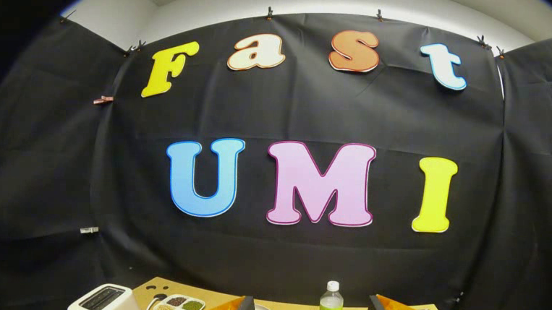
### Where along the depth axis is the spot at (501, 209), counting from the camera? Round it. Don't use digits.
fifty-eight centimetres

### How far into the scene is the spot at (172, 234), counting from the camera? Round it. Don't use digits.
eighty-seven centimetres

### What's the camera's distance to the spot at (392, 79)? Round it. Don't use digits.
eighty-one centimetres

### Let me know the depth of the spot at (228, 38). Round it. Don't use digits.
ninety-eight centimetres

